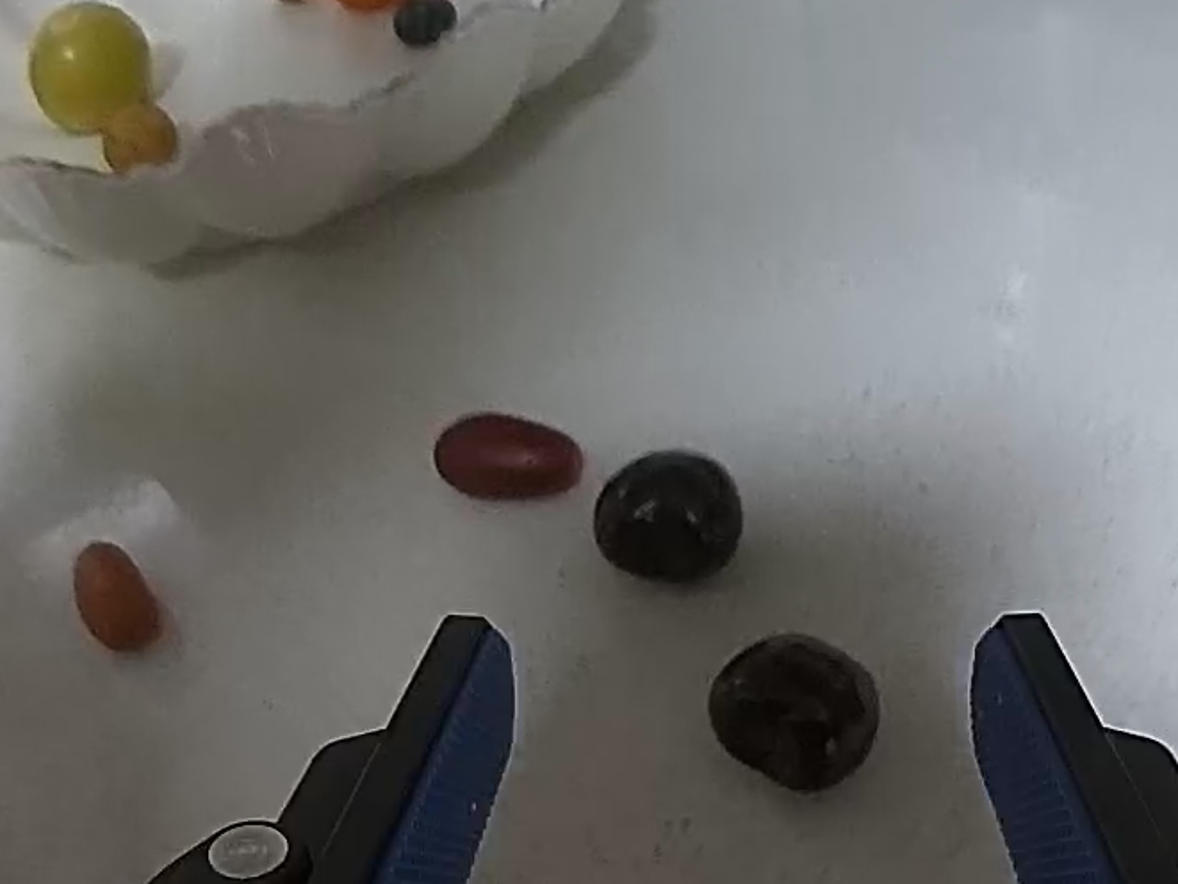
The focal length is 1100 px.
Compared with panning right, does panning the camera left carry less or more chance of the dark round fruit seen at (790, 706) blocking the middle of the view? Answer: Less
If the dark round fruit seen at (790, 706) got shoved away from the red oval fruit seen at (503, 457), would it move to the right from the camera's view? Answer: Yes
